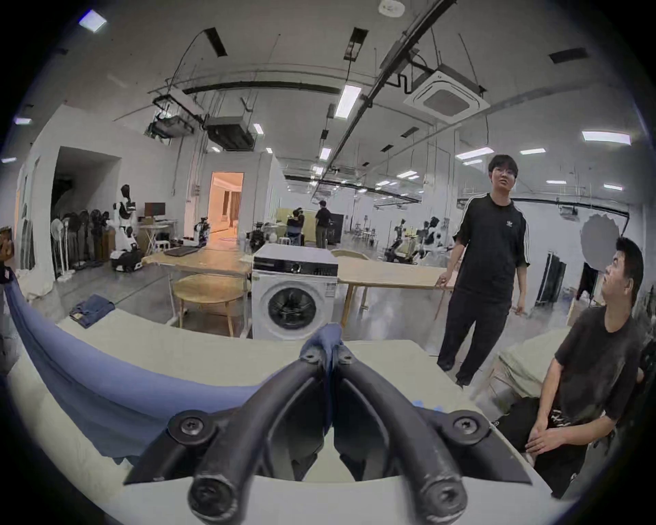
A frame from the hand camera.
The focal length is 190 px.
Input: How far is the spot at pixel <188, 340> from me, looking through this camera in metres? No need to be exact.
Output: 0.7 m
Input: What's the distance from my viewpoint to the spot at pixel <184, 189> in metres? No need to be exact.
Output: 4.4 m
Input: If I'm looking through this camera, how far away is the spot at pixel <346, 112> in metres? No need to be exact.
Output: 3.2 m
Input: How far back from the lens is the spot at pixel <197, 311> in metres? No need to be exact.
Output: 1.8 m
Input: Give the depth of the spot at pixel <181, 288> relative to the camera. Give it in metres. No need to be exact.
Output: 1.4 m
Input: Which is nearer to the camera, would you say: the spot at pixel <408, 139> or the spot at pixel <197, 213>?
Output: the spot at pixel <197, 213>
